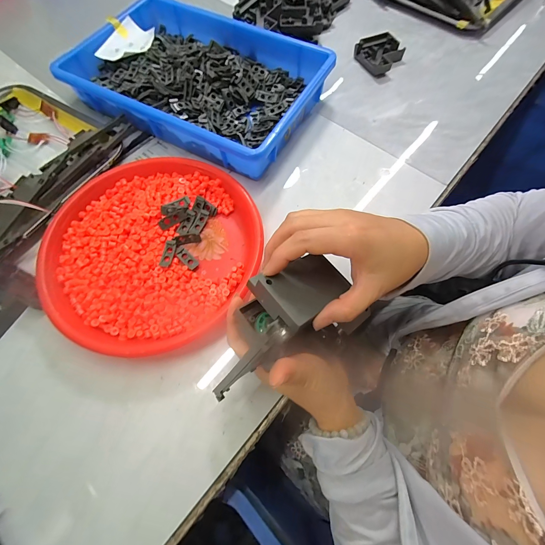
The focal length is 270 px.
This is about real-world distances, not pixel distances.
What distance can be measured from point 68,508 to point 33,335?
0.178 metres

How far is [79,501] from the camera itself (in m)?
0.244

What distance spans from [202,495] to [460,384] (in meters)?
0.248

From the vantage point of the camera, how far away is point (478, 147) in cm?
41.9

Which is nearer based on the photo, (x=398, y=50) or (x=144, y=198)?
(x=144, y=198)

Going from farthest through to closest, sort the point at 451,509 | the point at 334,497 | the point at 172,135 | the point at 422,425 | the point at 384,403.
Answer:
the point at 172,135 > the point at 384,403 > the point at 422,425 > the point at 334,497 > the point at 451,509

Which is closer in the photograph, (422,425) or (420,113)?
(422,425)

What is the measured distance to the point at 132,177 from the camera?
0.367 m

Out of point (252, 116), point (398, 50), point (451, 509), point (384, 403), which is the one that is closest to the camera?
point (451, 509)

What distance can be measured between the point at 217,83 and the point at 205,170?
0.567 ft

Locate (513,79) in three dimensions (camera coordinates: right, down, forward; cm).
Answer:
(43.2, -34.5, 48.1)

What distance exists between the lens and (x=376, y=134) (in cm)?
42.7

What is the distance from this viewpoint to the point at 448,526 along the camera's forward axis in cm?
18.1

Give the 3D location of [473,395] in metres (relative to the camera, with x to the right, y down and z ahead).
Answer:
(0.149, 0.091, 0.199)

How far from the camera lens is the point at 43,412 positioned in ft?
0.899

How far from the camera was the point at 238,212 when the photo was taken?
0.358 metres

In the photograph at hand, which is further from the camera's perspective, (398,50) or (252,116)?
(398,50)

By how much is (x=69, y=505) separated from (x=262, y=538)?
20.0 centimetres

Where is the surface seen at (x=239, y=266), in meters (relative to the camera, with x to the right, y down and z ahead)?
(-0.040, -0.007, 0.329)

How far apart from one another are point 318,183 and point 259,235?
13.8 centimetres

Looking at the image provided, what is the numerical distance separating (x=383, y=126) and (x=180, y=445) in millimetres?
516

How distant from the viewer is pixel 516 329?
197 millimetres

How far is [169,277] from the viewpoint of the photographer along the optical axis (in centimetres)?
31.9
